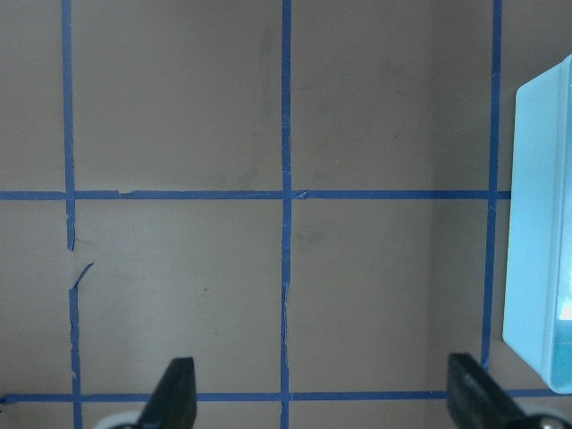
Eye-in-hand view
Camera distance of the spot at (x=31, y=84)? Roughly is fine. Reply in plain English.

46 centimeters from the camera.

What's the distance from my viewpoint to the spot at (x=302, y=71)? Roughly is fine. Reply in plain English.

It's about 46 centimeters away.

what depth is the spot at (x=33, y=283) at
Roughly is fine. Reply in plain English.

48 centimeters from the camera.

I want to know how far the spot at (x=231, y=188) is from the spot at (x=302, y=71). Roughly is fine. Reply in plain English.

The distance is about 15 centimeters.

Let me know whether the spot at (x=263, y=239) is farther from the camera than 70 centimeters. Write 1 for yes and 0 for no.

0

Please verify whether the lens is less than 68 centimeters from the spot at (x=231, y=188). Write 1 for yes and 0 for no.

1

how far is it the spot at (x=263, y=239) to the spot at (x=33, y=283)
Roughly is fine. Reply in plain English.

It comes to 27 centimeters.

